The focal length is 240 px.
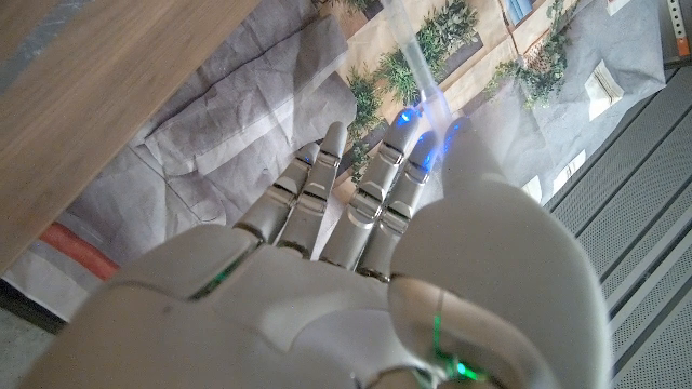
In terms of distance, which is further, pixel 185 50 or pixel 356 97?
pixel 356 97

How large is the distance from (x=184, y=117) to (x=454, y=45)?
1.943 feet

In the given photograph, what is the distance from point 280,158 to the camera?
53.2 cm

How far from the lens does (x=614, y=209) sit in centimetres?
124.1

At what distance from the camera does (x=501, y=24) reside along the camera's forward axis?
0.549 meters

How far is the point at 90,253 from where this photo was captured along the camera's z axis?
478mm

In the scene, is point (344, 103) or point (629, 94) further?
point (629, 94)

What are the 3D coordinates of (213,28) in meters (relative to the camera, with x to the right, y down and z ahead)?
(-0.226, -0.266, 0.397)

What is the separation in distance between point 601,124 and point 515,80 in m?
0.343

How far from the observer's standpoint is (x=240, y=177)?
0.506m

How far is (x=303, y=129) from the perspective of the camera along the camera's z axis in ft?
1.766

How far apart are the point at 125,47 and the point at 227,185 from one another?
0.260 meters

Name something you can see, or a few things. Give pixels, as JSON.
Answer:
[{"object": "pipette", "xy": [416, 65]}]

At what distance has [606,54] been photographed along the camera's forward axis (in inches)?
26.41

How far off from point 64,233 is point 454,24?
892mm

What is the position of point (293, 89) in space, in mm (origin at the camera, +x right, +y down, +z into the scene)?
(-123, -227, 519)

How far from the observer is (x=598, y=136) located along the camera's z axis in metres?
0.706

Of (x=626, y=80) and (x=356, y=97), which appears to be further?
(x=626, y=80)
